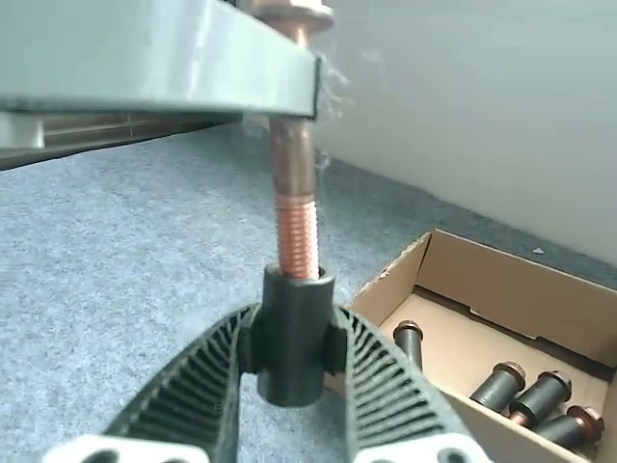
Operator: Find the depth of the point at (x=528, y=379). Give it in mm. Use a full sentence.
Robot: From the lens, the point at (x=528, y=379) is about 291 millimetres away.
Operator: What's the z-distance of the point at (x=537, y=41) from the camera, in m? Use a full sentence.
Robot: In camera coordinates, the point at (x=537, y=41) has a depth of 0.416 metres.
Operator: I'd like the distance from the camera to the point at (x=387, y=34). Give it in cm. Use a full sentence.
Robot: The range from the camera to the point at (x=387, y=34) is 52.8 centimetres.
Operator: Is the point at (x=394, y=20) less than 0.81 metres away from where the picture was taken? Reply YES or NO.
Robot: YES.
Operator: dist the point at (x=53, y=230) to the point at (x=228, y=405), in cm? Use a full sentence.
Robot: The real-world distance between the point at (x=53, y=230) and the point at (x=228, y=405) is approximately 43.1 centimetres.
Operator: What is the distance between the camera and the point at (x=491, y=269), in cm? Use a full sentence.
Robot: From where the picture was taken, the point at (x=491, y=269) is about 33.4 centimetres away.
